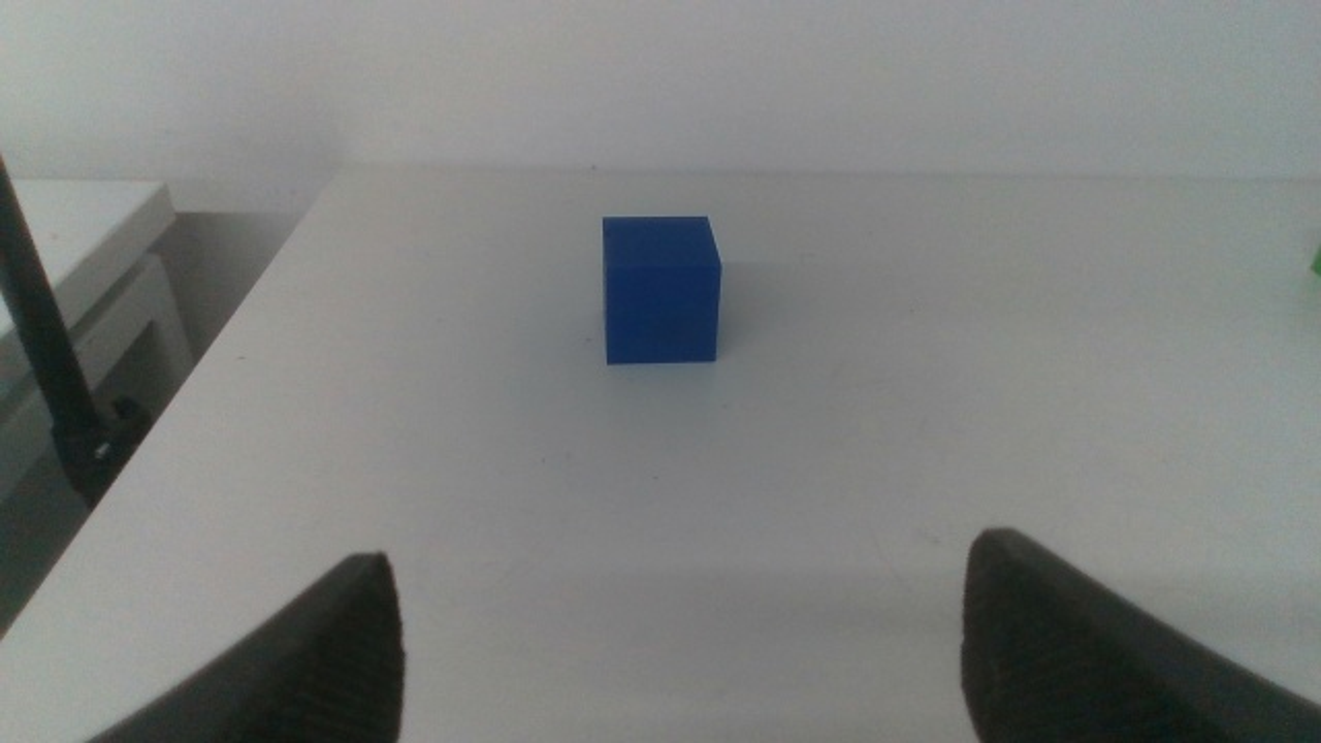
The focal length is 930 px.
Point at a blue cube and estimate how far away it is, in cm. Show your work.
Pixel: (663, 259)
Endpoints: (661, 218), (665, 362)
Size in pixels = sqrt((665 - 661)^2 + (362 - 218)^2) = 144 px
Real size ≈ 6.8 cm
Depth = focal length * real size / size in pixels = 930 * 6.8 / 144 = 43.9 cm
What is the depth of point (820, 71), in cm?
59.1
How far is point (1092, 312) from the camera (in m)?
0.479
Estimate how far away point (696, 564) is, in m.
0.331
